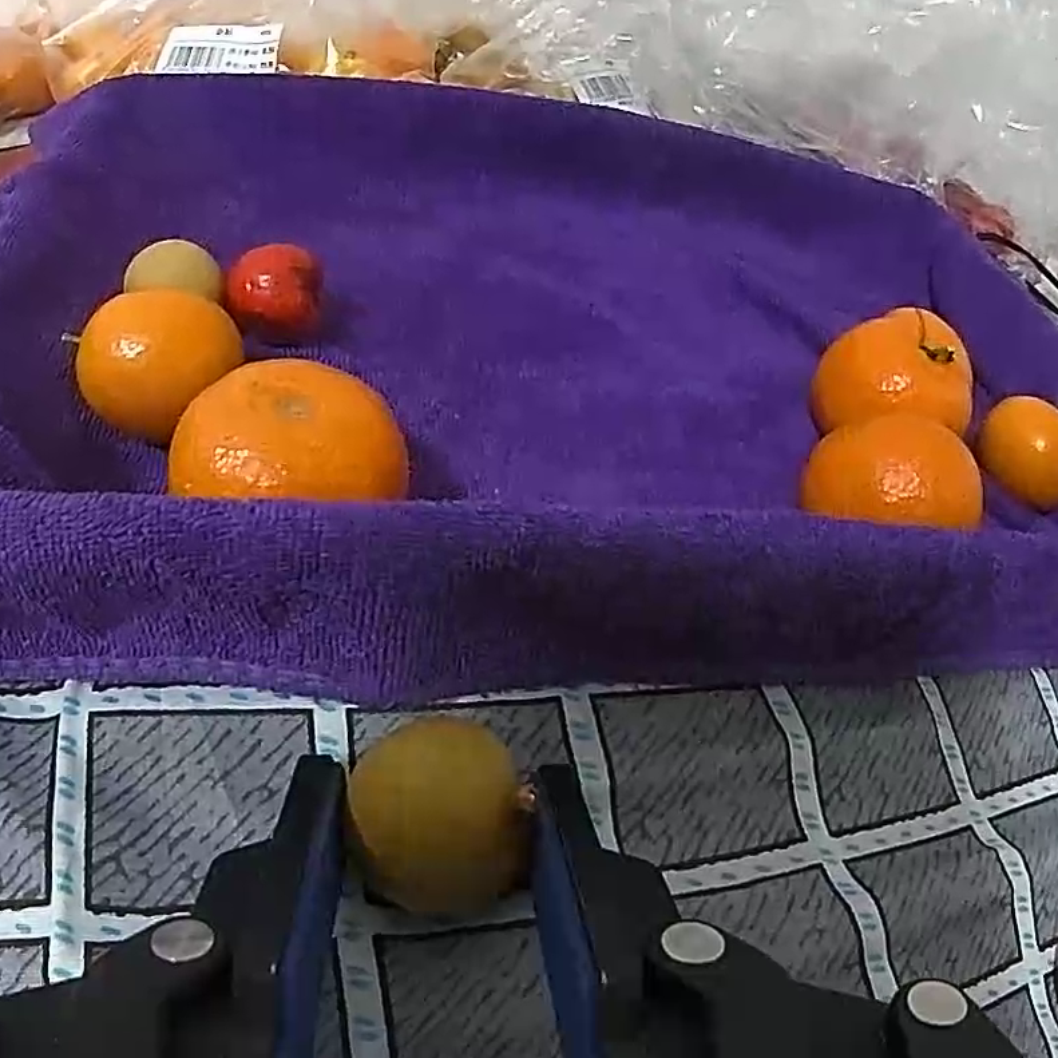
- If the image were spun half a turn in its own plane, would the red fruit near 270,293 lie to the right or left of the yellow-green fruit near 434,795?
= right
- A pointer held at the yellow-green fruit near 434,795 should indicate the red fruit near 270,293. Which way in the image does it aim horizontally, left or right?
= left
